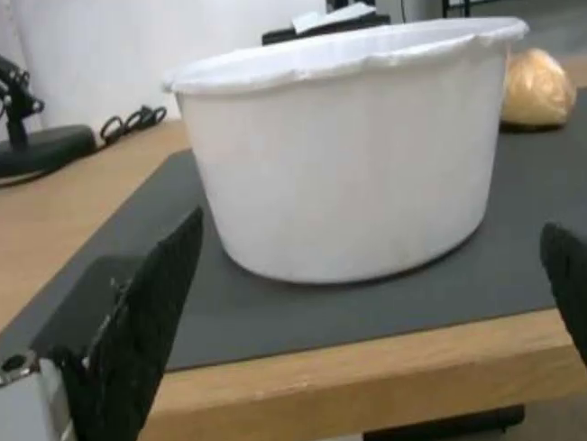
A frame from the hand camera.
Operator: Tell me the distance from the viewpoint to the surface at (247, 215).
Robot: 24.8cm
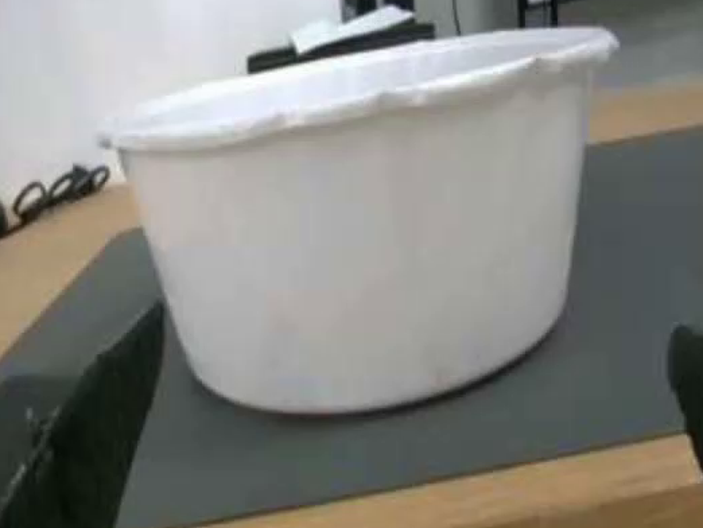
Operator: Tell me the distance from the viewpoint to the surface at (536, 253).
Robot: 25.8cm
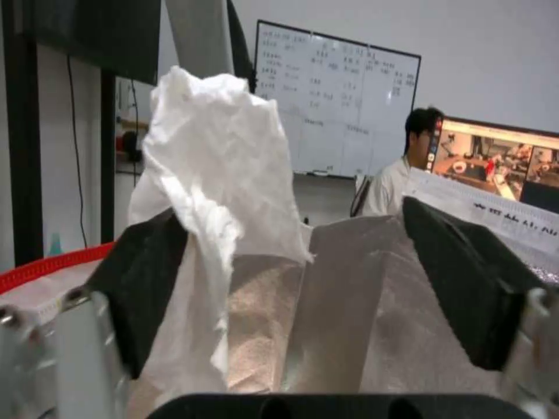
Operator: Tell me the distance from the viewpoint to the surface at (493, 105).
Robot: 292.2cm
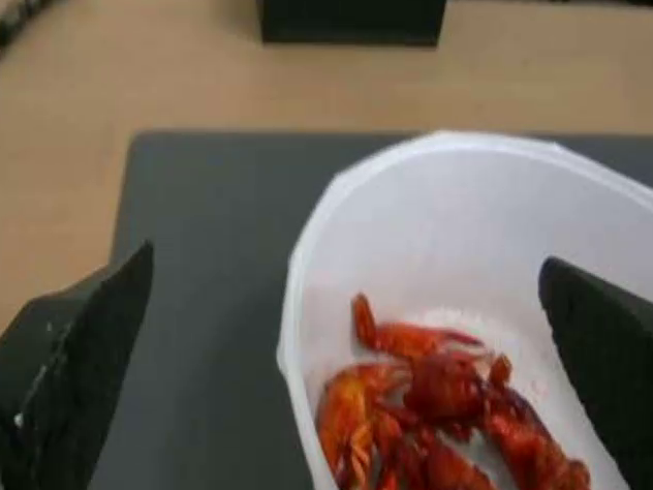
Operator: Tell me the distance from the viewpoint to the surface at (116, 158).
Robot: 39.9cm
